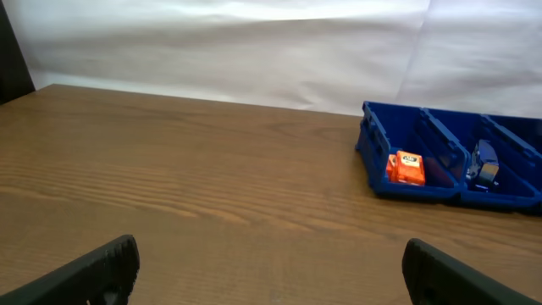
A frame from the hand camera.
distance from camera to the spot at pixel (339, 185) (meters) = 0.396
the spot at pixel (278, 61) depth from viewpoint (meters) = 0.552
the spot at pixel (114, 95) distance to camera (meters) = 0.613
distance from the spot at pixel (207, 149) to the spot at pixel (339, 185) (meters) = 0.216
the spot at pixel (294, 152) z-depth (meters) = 0.463
